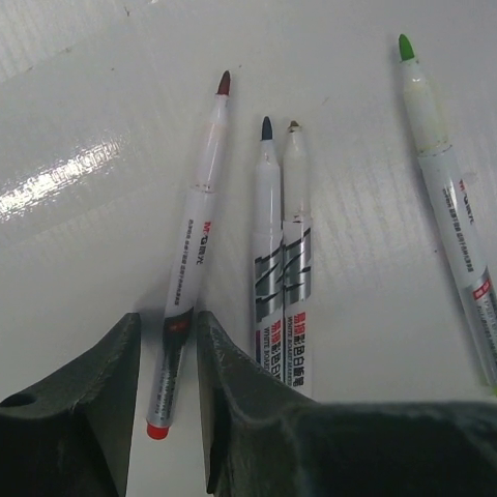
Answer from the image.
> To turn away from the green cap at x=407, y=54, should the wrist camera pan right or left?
Left.
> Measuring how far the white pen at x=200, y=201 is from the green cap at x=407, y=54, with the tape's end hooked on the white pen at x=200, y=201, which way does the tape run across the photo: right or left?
Right.
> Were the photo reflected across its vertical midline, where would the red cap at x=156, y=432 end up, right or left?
Right.
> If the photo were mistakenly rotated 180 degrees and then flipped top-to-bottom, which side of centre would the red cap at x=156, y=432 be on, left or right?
Right.
